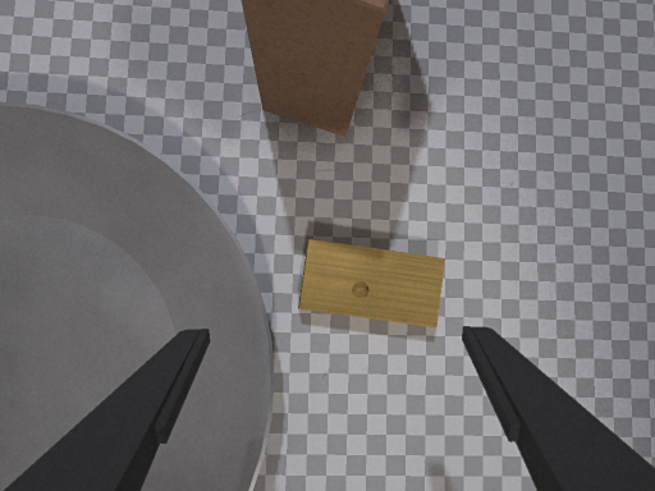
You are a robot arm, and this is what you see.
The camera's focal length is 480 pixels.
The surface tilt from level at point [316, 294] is 0 deg.
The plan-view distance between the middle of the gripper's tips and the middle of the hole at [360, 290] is 0.022 m.
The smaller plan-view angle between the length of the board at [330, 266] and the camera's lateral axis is 8 deg.
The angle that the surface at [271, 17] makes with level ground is 90 deg.
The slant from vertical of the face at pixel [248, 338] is 58 deg.
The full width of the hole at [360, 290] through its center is 0.008 m.
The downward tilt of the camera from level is 84 deg.
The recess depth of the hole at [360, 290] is 0.004 m.
